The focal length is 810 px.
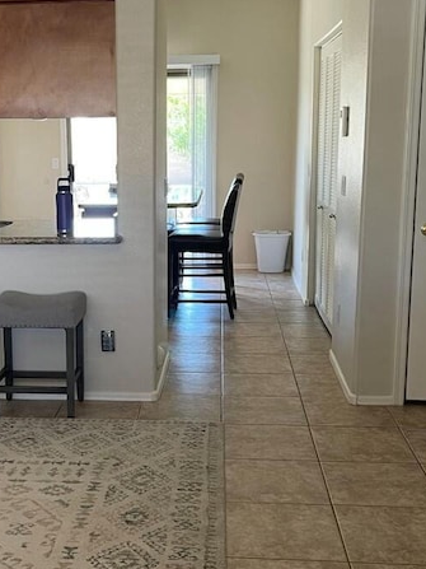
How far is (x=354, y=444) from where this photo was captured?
3.79 meters

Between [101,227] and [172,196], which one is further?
[172,196]

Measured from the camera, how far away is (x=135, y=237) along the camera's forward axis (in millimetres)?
4137

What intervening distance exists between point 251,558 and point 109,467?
2.92 feet

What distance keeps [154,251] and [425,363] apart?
4.92 feet

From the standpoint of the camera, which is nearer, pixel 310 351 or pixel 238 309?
pixel 310 351

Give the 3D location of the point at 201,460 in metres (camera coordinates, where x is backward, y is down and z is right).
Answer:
(-3.55, 0.76, -0.05)

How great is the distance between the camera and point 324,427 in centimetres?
400

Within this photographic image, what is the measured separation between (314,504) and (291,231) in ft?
16.7

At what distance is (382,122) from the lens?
4.05 m

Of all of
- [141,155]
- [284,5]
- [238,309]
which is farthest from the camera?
[284,5]

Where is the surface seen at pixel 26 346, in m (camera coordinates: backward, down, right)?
(-4.27, 0.33, -1.00)

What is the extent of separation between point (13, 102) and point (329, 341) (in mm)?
2664

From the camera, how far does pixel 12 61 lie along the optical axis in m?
4.04

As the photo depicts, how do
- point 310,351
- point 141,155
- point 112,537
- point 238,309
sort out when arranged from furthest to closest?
point 238,309 → point 310,351 → point 141,155 → point 112,537

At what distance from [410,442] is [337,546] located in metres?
1.09

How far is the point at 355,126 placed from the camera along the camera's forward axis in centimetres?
436

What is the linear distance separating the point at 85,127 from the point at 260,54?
1.82 m

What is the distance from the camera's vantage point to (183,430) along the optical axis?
3.89 m

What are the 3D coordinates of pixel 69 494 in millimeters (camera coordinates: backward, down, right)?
(-3179, 829, -568)

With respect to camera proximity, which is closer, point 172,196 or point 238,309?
point 238,309

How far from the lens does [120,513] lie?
3.03m

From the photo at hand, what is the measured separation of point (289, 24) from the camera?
7749mm
